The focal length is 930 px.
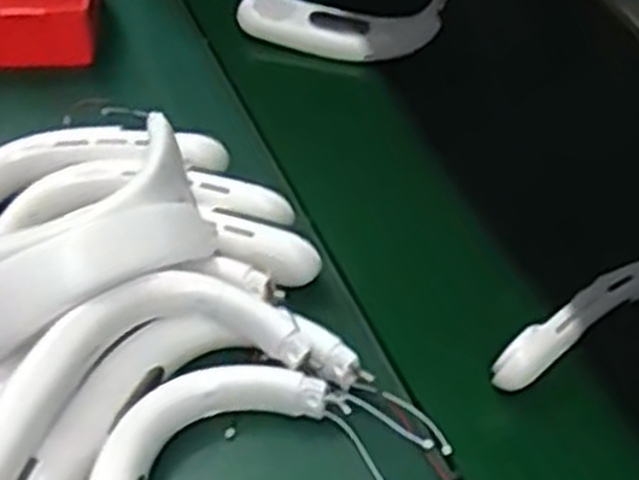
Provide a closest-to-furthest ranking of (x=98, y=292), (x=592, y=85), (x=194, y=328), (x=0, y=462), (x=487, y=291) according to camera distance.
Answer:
(x=0, y=462)
(x=98, y=292)
(x=194, y=328)
(x=592, y=85)
(x=487, y=291)

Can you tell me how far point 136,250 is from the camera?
1.903ft

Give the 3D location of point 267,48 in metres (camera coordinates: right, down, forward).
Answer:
(-0.050, -0.183, 0.891)

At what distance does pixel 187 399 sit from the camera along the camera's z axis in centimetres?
58.9

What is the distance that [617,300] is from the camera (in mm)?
660

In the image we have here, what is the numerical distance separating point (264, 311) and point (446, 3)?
39.1cm

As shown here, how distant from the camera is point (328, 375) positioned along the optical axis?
0.614m

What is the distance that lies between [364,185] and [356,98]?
8.8 cm

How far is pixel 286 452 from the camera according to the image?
24.08 inches

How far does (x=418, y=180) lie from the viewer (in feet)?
2.974

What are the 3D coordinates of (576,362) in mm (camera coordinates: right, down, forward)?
(246, 117, 874)

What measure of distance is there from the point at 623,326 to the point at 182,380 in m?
0.465

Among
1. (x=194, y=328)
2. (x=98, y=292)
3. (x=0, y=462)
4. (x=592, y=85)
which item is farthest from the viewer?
(x=592, y=85)

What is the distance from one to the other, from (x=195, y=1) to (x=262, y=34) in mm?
83

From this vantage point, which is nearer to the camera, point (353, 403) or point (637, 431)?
point (353, 403)

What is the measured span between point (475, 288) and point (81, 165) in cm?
41.6

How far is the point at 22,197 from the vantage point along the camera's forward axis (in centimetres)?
68.2

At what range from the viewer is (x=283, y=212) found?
0.694 metres

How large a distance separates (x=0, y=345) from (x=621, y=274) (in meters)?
0.425

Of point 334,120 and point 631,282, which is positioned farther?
point 334,120

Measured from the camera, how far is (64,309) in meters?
0.557

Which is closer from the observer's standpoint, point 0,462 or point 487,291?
point 0,462

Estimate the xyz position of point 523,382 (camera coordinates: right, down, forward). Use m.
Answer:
(0.141, 0.098, 0.631)
